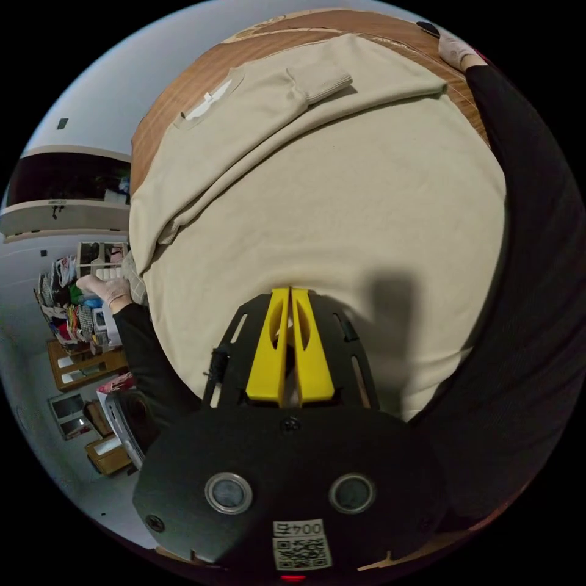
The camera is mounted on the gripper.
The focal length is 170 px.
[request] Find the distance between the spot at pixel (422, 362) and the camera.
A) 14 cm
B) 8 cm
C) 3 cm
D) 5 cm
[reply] A
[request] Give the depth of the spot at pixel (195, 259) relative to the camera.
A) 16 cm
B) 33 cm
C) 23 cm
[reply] C
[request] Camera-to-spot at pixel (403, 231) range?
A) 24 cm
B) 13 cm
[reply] B
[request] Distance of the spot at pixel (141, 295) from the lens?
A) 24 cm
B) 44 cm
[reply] B
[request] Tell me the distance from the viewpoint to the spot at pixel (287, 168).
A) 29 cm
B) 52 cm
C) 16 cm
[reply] C
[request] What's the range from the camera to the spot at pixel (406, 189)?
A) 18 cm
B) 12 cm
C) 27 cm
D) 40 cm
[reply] B
